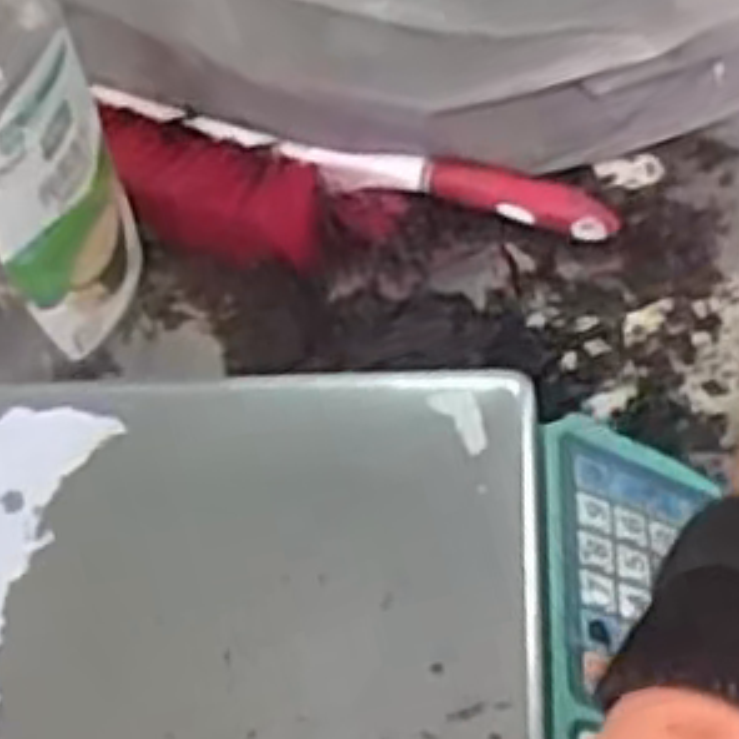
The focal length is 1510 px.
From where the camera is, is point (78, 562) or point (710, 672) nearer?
point (710, 672)

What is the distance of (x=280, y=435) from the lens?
58.2 centimetres

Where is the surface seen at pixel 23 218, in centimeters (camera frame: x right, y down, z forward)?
(-17.6, -7.6, 81.3)

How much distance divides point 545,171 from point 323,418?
1.325 ft

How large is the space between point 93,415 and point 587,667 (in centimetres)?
21.3

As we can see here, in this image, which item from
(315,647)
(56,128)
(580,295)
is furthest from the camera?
(580,295)

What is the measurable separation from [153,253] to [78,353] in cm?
8.5

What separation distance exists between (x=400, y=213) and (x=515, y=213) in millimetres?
69

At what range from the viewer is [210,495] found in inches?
22.14

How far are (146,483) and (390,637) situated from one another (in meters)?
0.120

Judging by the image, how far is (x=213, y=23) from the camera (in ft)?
2.922

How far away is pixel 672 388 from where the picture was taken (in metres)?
0.832

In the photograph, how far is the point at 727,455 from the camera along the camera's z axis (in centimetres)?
80.0

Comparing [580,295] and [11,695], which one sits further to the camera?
[580,295]

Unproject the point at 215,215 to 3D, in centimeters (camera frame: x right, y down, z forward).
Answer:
(-9.0, -9.0, 93.1)

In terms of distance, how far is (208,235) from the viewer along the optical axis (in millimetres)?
933

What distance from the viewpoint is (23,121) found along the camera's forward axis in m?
0.780

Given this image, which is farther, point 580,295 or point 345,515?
point 580,295

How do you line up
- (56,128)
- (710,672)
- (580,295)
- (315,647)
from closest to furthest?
(710,672) < (315,647) < (56,128) < (580,295)

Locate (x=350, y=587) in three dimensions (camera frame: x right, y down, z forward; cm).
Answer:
(-0.7, 7.6, 52.2)

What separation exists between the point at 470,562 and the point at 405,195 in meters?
0.447

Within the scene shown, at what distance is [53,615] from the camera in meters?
0.531

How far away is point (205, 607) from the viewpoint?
525mm
